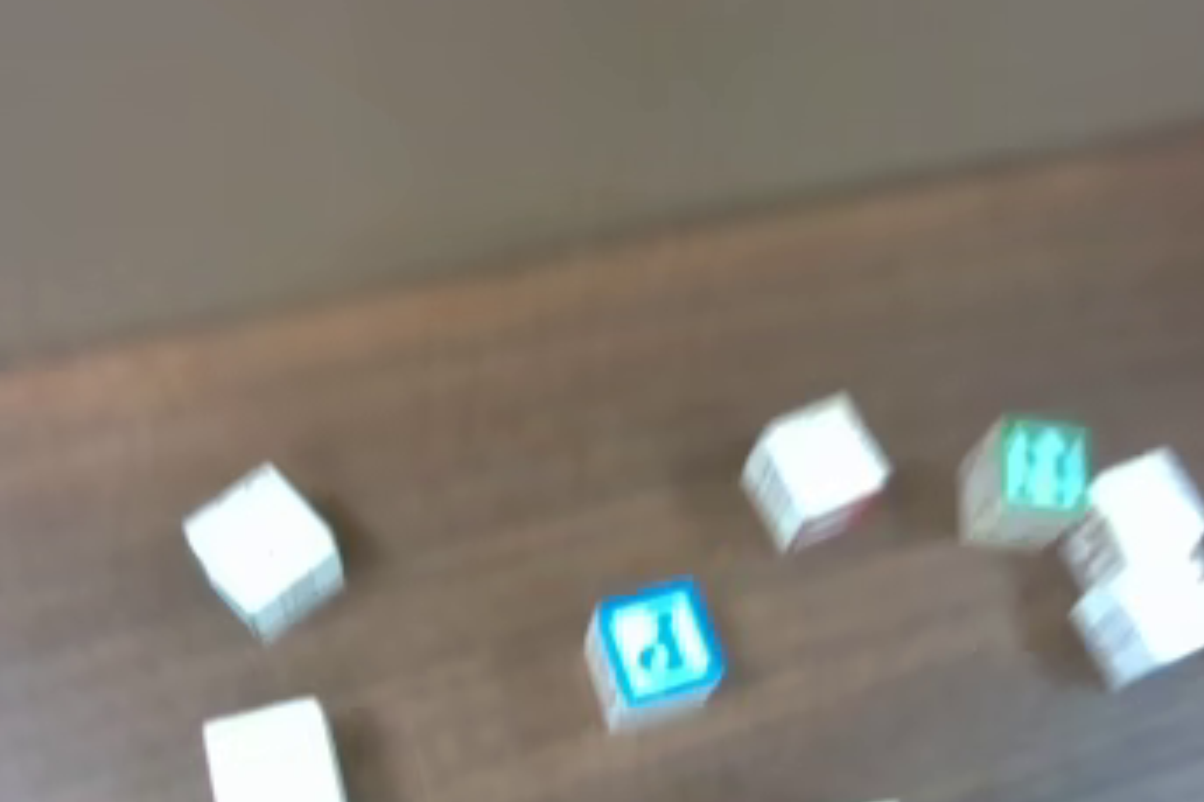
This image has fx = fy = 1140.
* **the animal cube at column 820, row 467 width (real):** 4.3 centimetres
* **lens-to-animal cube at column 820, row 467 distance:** 35.0 centimetres
